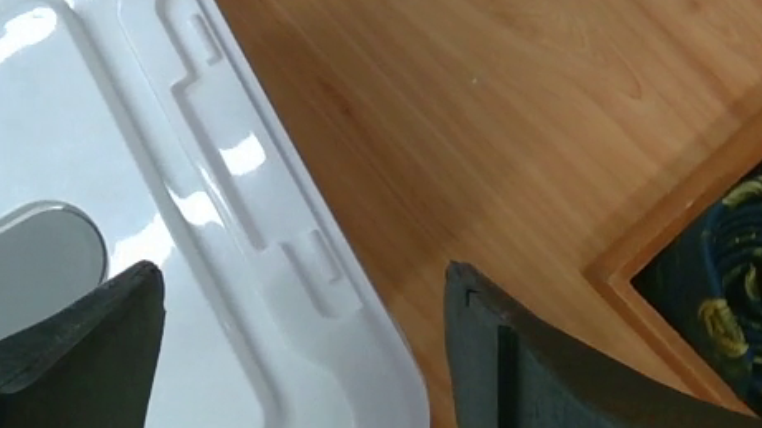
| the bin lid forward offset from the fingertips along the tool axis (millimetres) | 64 |
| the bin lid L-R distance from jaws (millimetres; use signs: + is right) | -88 |
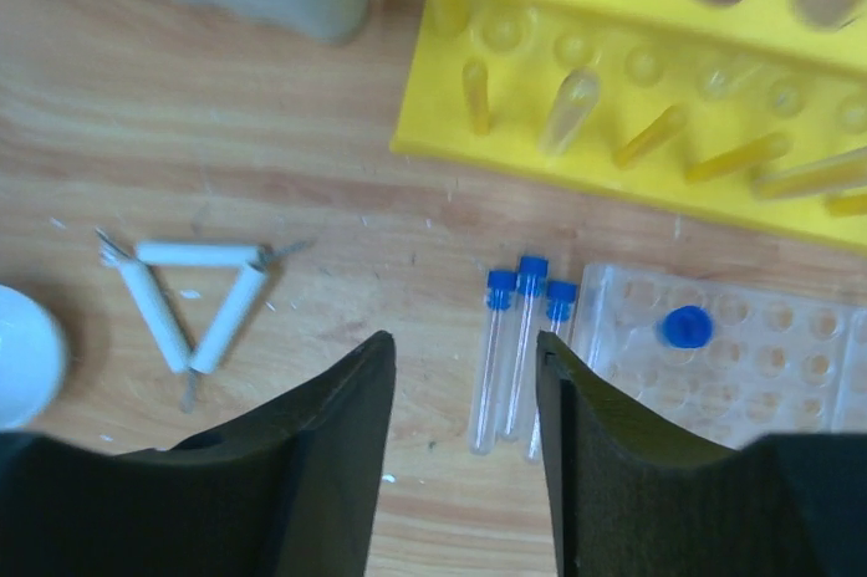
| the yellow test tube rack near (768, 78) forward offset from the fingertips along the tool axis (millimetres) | 133 |
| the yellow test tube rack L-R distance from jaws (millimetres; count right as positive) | +128 |
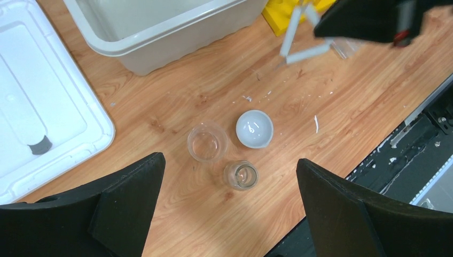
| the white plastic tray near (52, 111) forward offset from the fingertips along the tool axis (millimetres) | 170 |
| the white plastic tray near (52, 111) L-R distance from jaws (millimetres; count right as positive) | -286 |
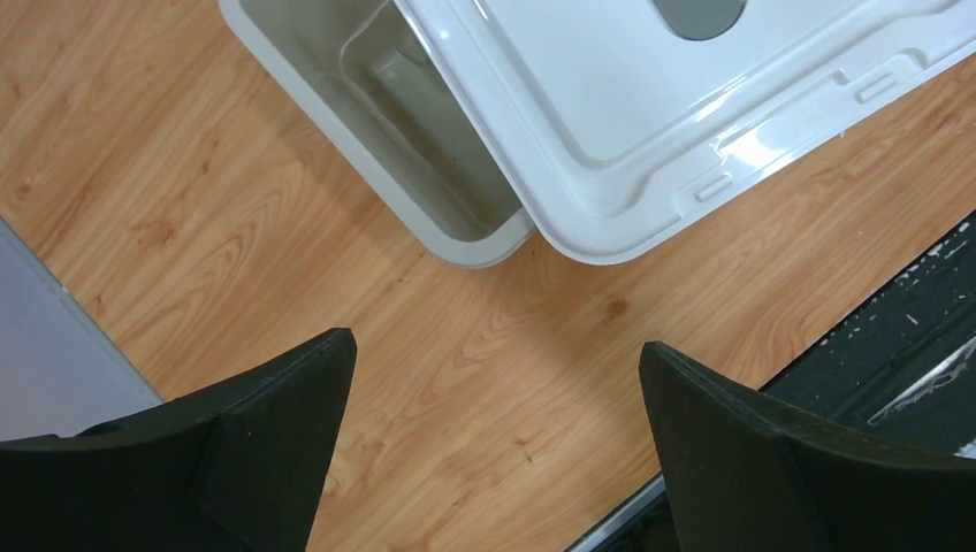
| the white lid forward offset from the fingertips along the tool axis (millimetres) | 111 |
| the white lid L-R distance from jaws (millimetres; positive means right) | +59 |
